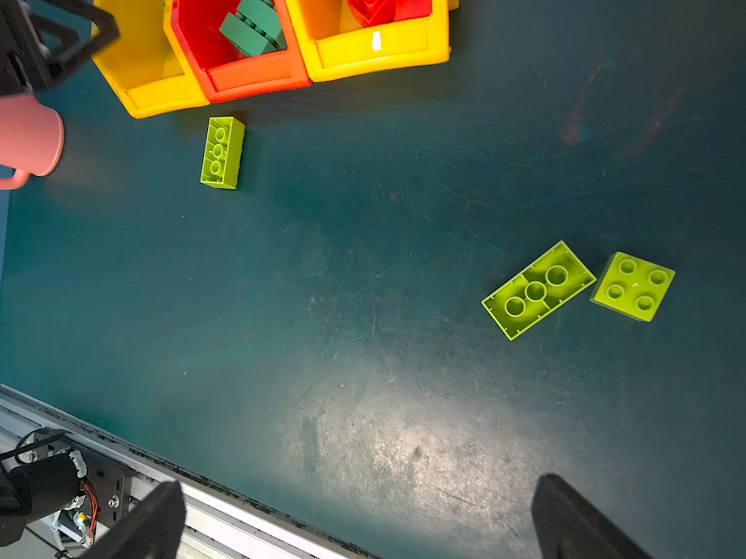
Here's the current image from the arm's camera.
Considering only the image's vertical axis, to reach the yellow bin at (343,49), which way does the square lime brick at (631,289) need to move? up
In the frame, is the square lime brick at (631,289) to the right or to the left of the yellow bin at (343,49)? right
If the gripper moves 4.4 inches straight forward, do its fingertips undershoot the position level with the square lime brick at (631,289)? yes
